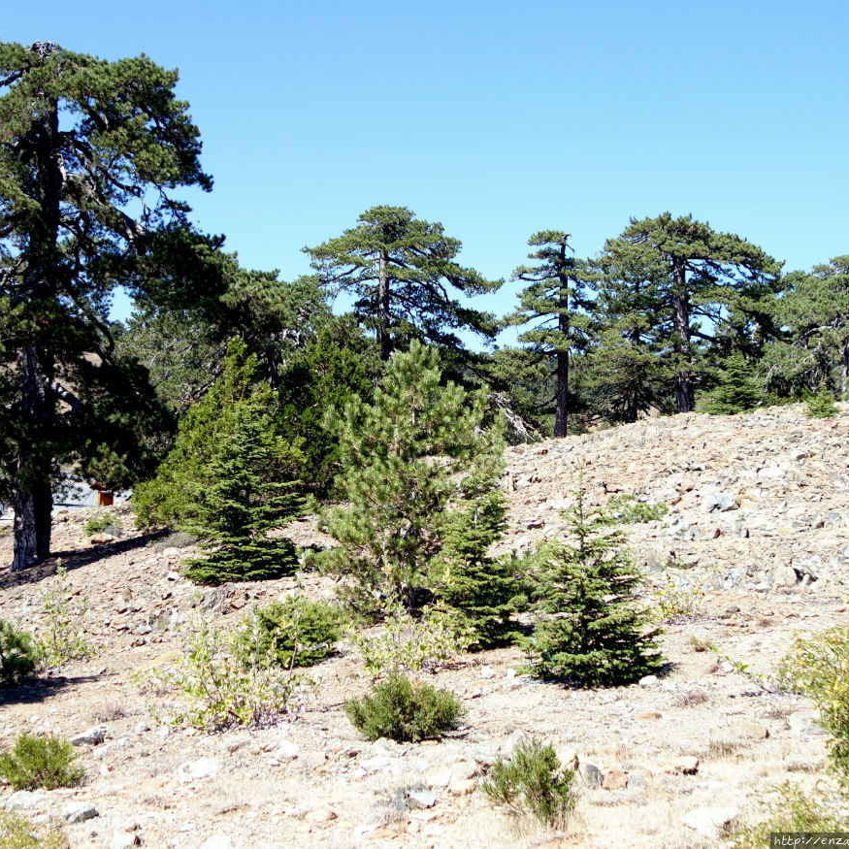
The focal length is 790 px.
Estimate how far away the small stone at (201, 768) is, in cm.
683.2
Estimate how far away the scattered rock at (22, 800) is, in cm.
625.0
